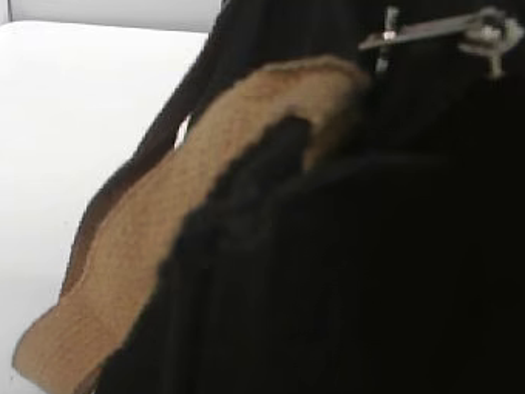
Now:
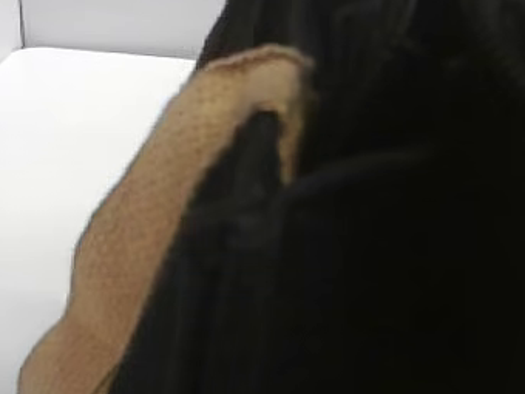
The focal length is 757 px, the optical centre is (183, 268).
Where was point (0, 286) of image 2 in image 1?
out of view
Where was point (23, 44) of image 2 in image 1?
[11, 17]
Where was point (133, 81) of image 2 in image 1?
[123, 53]
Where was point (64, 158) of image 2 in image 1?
[54, 132]
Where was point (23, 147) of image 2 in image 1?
[13, 121]
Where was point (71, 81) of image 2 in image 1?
[61, 54]
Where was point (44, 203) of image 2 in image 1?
[34, 176]
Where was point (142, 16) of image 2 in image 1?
out of view
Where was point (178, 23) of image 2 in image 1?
out of view
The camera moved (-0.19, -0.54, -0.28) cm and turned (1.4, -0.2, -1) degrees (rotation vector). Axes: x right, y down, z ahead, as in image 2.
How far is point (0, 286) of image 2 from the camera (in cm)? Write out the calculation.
Same point in image 1: out of view, so can't triangulate
Depth by eye ≈ 38.7 cm
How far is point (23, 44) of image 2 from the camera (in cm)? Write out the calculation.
Same point in image 1: (11, 17)
Lens distortion: small
With the camera's turn undone = (11, 17) rotated by (-1.4, 0.2, 1) degrees = (19, 35)
Parallax in y = 35 − 44 = -9 px, too small to triangulate
Depth by eye ≈ 69.3 cm
